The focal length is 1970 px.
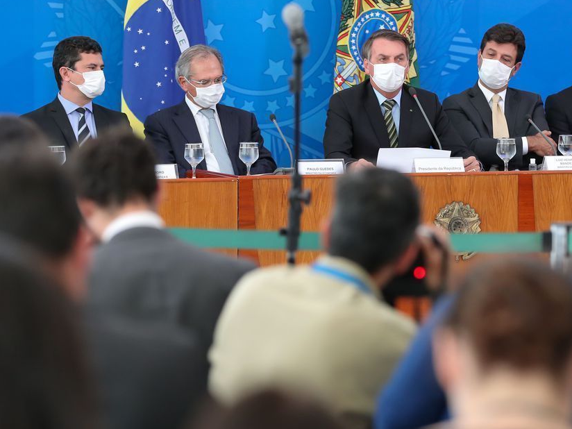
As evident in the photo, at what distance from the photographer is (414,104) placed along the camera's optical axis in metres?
11.1

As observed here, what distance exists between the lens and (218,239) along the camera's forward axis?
7741 mm

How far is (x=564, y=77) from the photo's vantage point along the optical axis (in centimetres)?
1310

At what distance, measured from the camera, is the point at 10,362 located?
148 cm

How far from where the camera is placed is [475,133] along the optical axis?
1115 cm

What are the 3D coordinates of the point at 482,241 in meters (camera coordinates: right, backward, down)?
(0.76, -7.61, 0.11)

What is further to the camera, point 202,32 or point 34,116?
point 202,32

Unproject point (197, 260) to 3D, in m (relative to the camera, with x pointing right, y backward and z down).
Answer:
(-0.18, -4.05, 0.09)

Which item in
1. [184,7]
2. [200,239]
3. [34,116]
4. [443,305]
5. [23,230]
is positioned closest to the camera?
[23,230]

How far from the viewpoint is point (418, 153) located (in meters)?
9.08

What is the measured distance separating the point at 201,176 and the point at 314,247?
1.58 m

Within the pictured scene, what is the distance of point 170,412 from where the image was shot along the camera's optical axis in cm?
294

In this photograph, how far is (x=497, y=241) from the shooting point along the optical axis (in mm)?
7530

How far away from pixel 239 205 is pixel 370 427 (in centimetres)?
522

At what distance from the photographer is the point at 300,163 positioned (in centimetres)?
880

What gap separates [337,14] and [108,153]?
8.96 metres

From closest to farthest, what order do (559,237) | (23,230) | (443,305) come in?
1. (23,230)
2. (443,305)
3. (559,237)

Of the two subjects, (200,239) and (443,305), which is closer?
(443,305)

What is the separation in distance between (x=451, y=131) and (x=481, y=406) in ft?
30.0

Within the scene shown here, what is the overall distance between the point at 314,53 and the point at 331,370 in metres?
9.97

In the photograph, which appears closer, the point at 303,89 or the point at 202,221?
the point at 202,221

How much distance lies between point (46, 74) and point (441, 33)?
104 inches

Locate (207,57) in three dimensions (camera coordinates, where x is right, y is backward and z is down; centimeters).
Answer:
(-43, -1082, -86)
